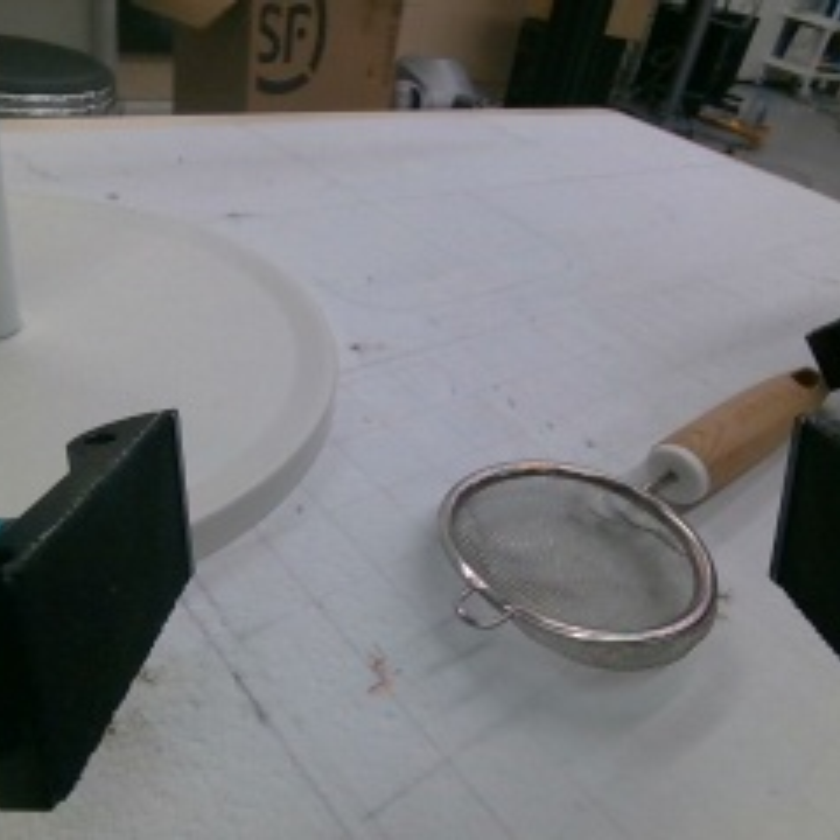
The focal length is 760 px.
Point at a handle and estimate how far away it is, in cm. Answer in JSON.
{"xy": [733, 428], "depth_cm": 24.4}
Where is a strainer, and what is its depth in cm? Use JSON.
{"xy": [579, 565], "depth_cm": 20.9}
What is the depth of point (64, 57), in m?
1.269
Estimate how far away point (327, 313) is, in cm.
29.5
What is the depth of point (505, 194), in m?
0.456
